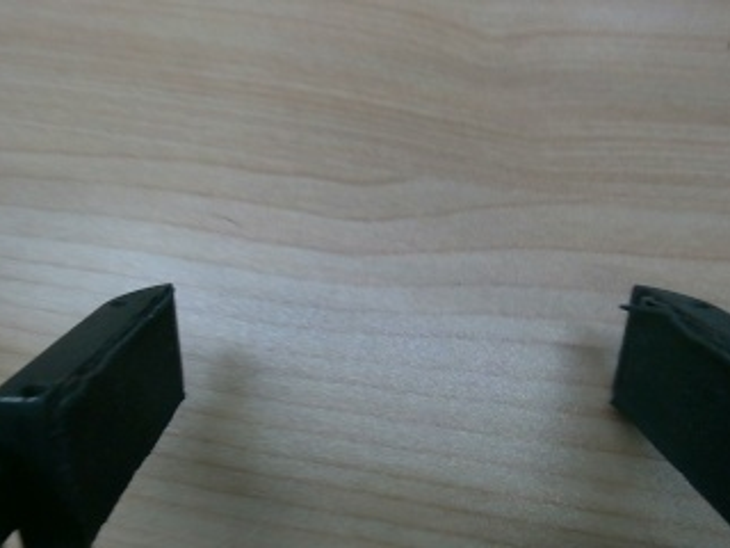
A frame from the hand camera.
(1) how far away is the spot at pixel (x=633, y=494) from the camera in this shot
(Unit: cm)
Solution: That's 9.6 cm.
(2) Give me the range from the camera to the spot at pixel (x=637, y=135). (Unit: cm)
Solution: It's 12.3 cm away.
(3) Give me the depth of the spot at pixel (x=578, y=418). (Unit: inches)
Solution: About 4.0 in from the camera.
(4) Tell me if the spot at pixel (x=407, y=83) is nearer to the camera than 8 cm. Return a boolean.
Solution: false
